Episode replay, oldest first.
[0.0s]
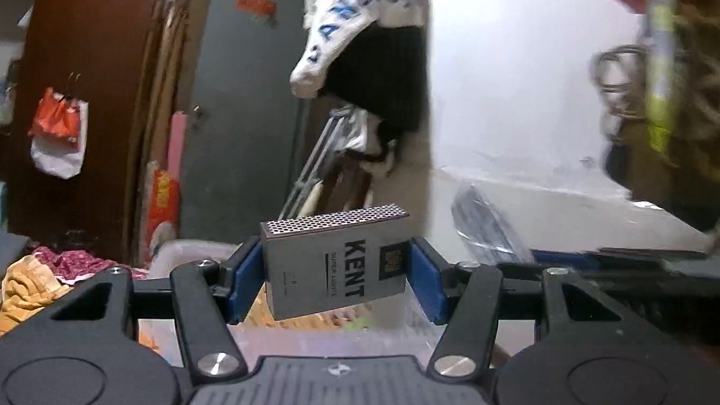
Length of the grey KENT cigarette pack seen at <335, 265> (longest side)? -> 2.0 in
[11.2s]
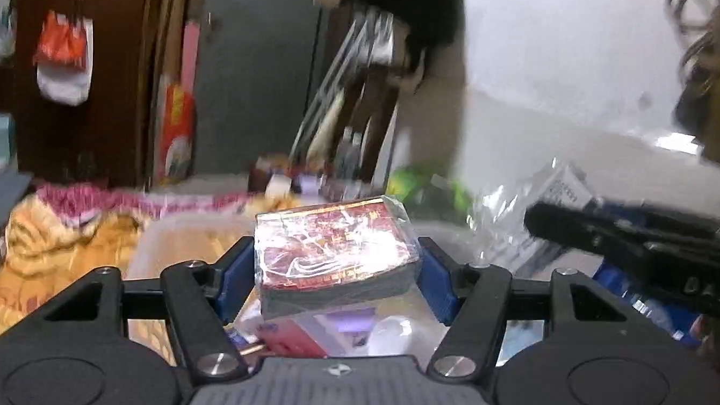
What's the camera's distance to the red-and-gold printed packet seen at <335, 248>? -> 5.2 in
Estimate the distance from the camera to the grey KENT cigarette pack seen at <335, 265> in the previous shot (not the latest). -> 5.4 in
